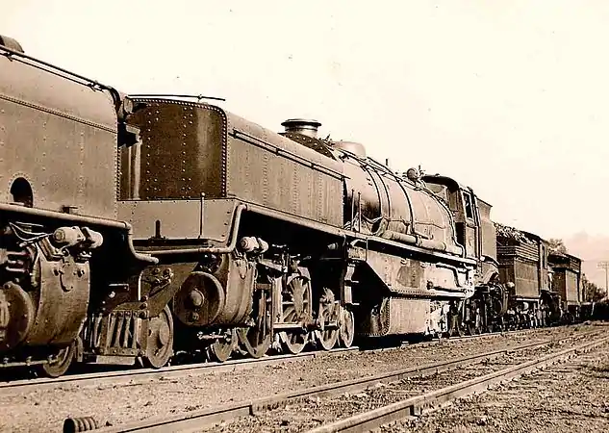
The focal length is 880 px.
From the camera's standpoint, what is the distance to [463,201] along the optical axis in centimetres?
2447

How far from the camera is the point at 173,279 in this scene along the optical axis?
421 inches

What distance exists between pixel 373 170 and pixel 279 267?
587cm

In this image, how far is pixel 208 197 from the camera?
1131cm

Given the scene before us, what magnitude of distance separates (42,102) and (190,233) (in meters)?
3.18

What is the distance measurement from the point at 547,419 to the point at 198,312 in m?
4.57

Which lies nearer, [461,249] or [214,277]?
[214,277]

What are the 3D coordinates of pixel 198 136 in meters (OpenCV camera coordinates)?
(-1.38, -1.05, 11.51)

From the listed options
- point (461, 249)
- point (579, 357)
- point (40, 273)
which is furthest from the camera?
point (461, 249)

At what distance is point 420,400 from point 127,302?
3761mm

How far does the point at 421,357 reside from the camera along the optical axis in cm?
1555

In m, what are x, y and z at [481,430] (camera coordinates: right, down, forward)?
(1.48, 1.79, 7.38)

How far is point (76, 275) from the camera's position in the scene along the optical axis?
27.6 feet

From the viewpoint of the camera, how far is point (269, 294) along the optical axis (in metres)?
13.0

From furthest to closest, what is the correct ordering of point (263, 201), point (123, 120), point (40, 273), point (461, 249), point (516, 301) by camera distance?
point (516, 301) > point (461, 249) > point (263, 201) > point (123, 120) > point (40, 273)

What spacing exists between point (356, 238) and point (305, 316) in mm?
2001

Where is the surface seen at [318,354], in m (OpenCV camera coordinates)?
(0.25, 2.34, 14.98)

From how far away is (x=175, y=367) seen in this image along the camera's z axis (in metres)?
10.9

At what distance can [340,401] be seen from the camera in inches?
353

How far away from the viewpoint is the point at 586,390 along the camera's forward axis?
425 inches

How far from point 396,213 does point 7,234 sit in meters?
12.0

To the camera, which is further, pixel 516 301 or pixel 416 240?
pixel 516 301

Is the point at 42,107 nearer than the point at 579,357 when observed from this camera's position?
Yes
